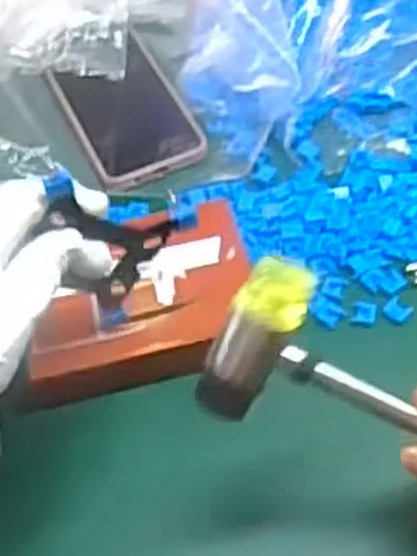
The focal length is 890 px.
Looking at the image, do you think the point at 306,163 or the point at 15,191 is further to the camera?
the point at 306,163

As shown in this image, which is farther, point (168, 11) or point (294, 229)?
point (168, 11)

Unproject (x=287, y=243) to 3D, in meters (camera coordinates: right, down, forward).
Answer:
(0.050, -0.022, 0.572)

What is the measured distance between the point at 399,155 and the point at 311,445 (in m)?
0.224

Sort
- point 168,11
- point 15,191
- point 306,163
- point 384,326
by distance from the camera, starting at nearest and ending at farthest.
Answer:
point 15,191
point 384,326
point 306,163
point 168,11

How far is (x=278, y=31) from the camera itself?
0.638 meters

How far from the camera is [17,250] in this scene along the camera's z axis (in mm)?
425

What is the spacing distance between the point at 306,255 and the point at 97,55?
0.805 feet

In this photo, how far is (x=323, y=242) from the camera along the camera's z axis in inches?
22.44

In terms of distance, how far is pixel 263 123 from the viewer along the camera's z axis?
0.623 meters

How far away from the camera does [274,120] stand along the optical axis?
0.623m

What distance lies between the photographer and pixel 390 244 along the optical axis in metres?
0.566

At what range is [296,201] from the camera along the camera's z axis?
592 mm

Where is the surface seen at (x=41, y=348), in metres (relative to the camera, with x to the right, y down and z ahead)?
(-0.094, 0.040, 0.501)

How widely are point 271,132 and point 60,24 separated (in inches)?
7.84

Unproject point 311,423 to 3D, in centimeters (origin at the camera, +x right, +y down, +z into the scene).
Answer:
(5.8, 8.2, 50.4)

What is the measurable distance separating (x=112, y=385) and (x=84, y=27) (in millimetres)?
320

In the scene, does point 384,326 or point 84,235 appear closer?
point 84,235

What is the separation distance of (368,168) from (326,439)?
0.203 meters

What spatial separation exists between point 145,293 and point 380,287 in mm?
146

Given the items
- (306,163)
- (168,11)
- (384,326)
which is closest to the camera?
(384,326)

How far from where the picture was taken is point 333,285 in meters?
0.554

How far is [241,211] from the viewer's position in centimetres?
59.2
